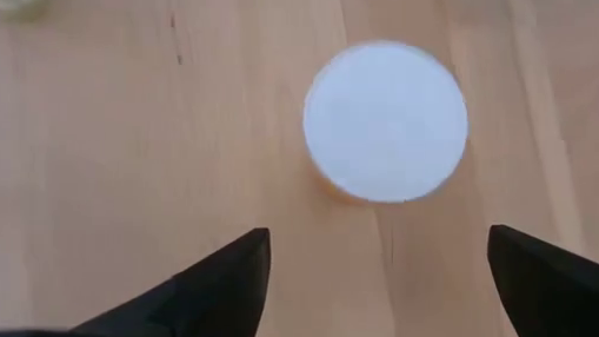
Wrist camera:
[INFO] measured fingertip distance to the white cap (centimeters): 3.6
